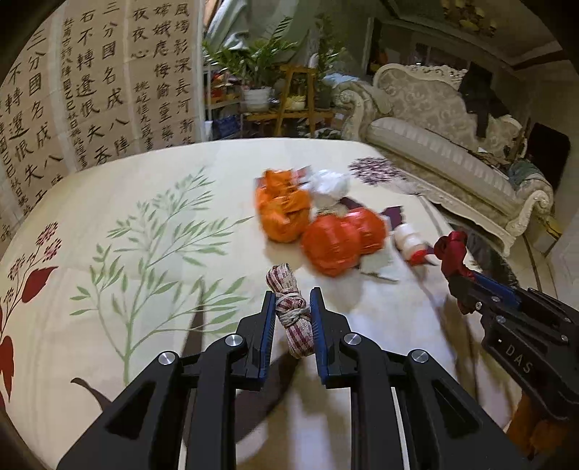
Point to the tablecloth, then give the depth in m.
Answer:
(108, 203), 0.235 m

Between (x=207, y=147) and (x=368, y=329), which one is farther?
(x=207, y=147)

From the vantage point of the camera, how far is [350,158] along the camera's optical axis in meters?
0.363

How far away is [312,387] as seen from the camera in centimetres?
12.1

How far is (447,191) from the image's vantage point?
4.183 ft

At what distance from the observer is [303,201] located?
19.8 cm

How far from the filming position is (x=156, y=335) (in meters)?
0.132

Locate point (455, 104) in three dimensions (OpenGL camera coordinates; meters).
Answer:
(1.459, 1.240, -1.281)

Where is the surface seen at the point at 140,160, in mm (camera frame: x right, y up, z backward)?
(-289, 158, -330)

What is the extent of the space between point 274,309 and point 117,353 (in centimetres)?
13.4

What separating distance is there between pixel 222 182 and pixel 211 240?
0.351ft

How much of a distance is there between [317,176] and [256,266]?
0.120 metres

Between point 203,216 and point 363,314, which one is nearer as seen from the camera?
point 363,314

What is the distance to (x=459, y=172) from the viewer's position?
112.6 centimetres

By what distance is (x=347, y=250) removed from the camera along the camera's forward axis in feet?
0.524

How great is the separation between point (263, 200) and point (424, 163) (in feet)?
4.874

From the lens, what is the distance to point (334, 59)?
96.4 centimetres

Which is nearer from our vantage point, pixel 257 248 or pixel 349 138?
pixel 257 248

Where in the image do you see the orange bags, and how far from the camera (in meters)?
[284, 214], 0.188 meters
